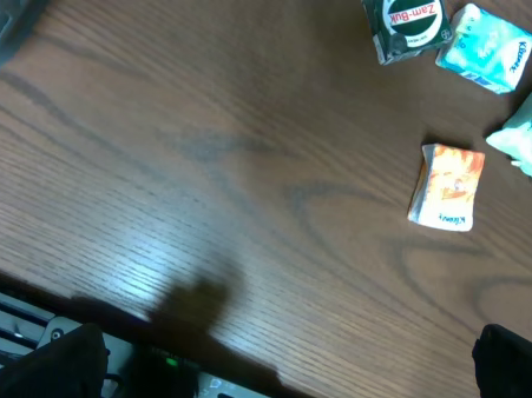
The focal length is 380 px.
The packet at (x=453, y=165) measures 0.049 m across.
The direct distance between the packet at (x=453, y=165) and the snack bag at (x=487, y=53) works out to 0.105 m.
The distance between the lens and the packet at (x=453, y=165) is 0.336 m.
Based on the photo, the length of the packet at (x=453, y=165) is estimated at 0.072 m.
